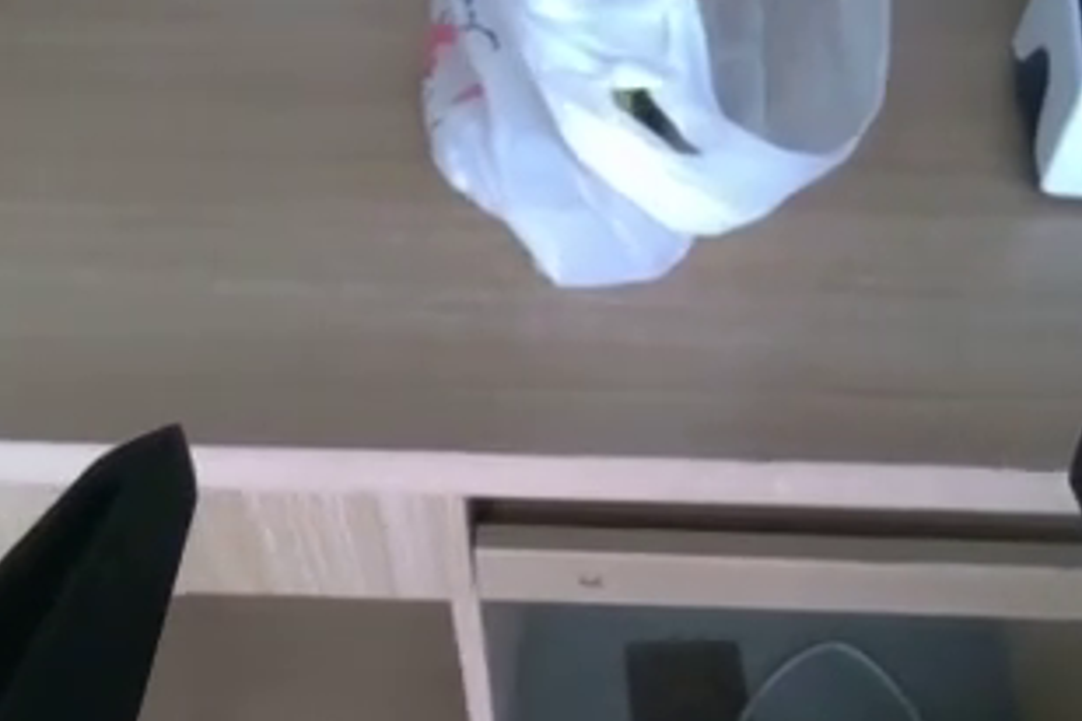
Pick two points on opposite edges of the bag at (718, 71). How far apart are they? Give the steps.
True size ≈ 19.7 cm
Endpoints: (428, 71), (884, 71)
Size in pixels = 884 − 428 = 456 px
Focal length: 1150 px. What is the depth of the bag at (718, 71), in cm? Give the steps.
Distance = focal length × true size / size in pixels = 1150 × 19.7 / 456 = 49.7 cm
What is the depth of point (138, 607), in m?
0.113
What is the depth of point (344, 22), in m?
0.581
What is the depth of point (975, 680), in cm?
112.0
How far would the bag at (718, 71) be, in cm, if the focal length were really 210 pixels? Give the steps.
Distance = focal length × true size / size in pixels = 210 × 19.7 / 456 = 9.1 cm
